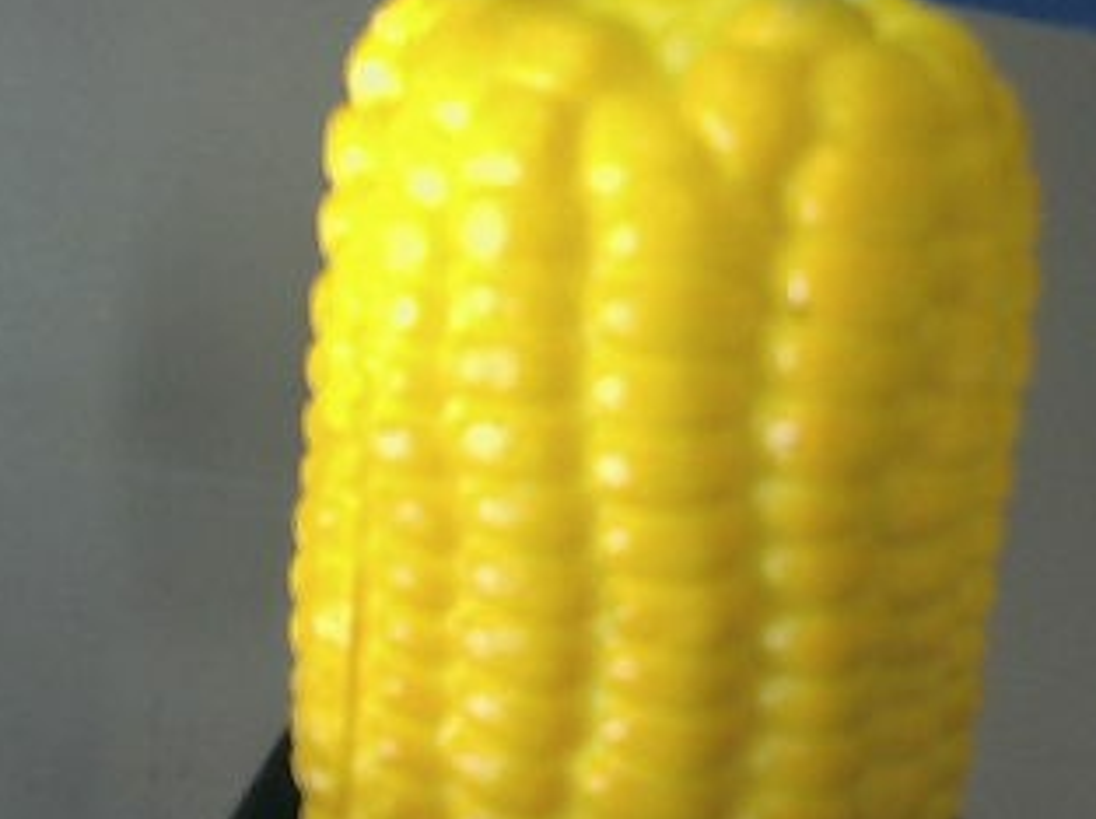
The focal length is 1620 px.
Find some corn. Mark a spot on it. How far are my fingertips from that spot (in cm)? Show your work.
Where the fingertips would meet: pixel (558, 772), depth ≈ 16.0 cm
Corn: pixel (670, 362), depth ≈ 9.2 cm
Forward = object depth − fingertip depth = 9.2 − 16.0 = -6.8 cm
Right of the fingertips ≈ 0.1 cm
Down from the fingertips ≈ -4.8 cm
Distance = √(forward² + right² + down²) = √((-6.8)² + 0.1² + (-4.8)²) = 8.3 cm
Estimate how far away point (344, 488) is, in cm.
10.3
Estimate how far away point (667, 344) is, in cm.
9.2
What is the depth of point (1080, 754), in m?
0.194
